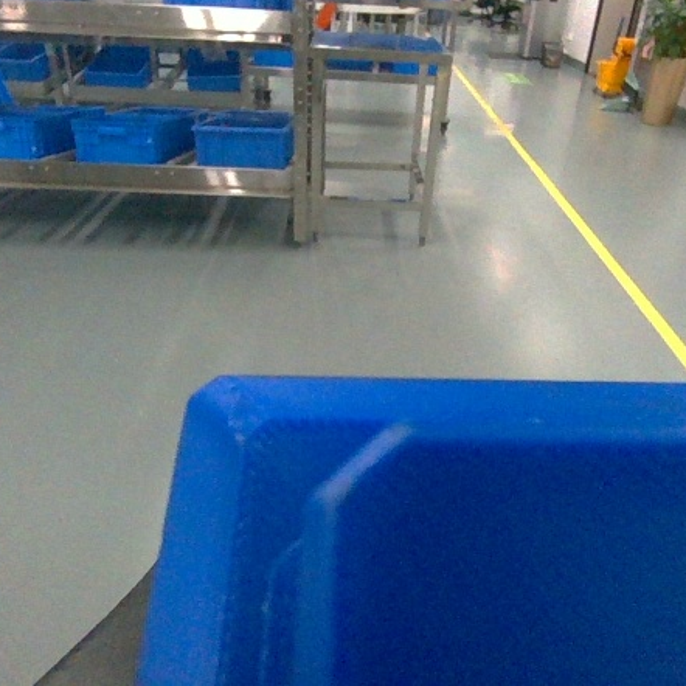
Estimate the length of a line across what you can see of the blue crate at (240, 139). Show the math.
Real span ≈ 35.7 cm
Opposite edges: (196, 139), (292, 139)
Span in pixels = 292 − 196 = 96 px
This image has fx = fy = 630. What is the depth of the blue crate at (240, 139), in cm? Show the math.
Depth = focal length × real span ÷ span in pixels = 630 × 35.7 ÷ 96 = 234.3 cm
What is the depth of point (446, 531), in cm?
5.4
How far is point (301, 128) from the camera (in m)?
2.406
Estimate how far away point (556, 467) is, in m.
0.056
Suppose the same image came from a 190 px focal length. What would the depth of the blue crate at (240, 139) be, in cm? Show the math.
Depth = focal length × real span ÷ span in pixels = 190 × 35.7 ÷ 96 = 70.7 cm
